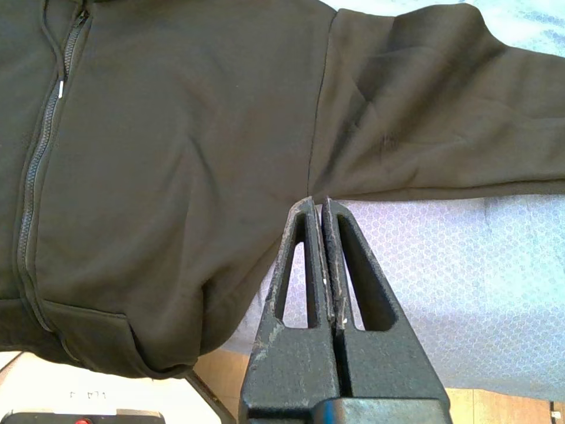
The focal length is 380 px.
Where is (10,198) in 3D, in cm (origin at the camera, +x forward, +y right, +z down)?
(37.0, -26.6, -1.3)

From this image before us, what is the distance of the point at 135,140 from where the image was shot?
0.365m

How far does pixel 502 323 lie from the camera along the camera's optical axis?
30.2cm

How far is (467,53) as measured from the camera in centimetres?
33.8

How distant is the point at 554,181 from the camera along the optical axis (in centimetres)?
31.1

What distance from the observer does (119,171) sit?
36.0cm

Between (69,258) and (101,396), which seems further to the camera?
(101,396)

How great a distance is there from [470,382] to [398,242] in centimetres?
13.4

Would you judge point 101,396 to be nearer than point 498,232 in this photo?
No

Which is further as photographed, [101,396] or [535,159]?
[101,396]

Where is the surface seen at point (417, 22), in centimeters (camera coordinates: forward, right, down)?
(34.9, 12.5, -17.5)

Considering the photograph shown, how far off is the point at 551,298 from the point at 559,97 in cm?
17.7

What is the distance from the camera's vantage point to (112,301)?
1.149 ft

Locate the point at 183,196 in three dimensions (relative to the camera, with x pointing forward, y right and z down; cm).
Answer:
(34.1, -9.0, -1.3)

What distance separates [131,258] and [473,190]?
0.995ft

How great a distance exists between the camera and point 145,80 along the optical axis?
0.381 m

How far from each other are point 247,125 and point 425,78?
163 millimetres

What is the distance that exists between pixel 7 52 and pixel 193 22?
20.1cm

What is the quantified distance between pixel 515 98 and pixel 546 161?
6.4cm

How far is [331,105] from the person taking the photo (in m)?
0.349

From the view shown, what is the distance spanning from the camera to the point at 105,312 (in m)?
0.353
